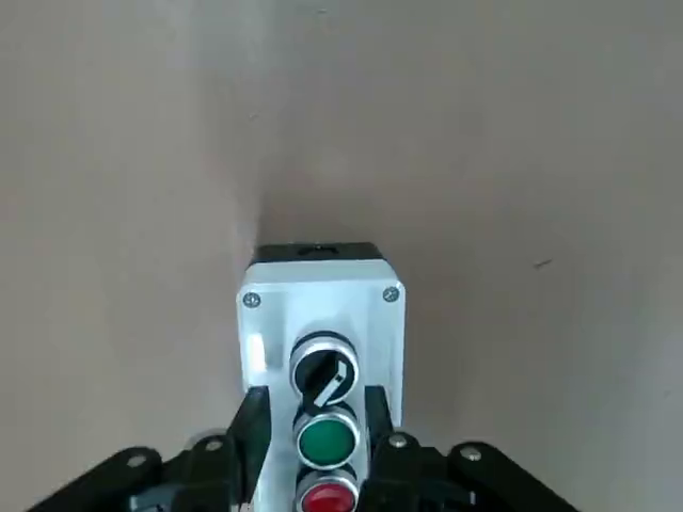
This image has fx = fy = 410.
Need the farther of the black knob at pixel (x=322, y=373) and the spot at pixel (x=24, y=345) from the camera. the spot at pixel (x=24, y=345)
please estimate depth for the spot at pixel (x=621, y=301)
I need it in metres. 0.257 metres
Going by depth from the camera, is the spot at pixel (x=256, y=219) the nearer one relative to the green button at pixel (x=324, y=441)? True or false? false
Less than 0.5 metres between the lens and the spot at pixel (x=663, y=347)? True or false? true
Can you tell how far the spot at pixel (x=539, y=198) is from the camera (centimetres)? 23.4 centimetres
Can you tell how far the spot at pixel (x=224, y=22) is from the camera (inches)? 7.7 inches
